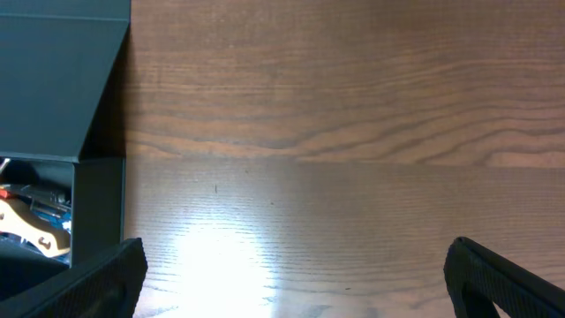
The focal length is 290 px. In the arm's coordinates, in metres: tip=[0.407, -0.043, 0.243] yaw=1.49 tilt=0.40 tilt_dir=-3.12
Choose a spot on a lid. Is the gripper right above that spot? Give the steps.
Lid: at (62, 34)
Spot straight below the gripper: (289, 179)
Error right in the image ≈ -0.274 m
Error up in the image ≈ 0.171 m
Image right, in the arm's axes = (cos(yaw), sin(yaw)) = (cos(1.49), sin(1.49)) = (0.081, 0.997)
Image up, in the arm's axes = (-sin(yaw), cos(yaw)) = (-0.997, 0.081)
Move = error right × image right + error up × image up = -0.274 × (0.081, 0.997) + 0.171 × (-0.997, 0.081) = (-0.193, -0.259) m
New position = tip + move = (0.407, -0.043) + (-0.193, -0.259) = (0.214, -0.302) m
Distance to move = √((-0.193)² + (-0.259)²) = 0.323 m
Lined up (within 0.02 m)? 0.323 ≥ 0.02, so no
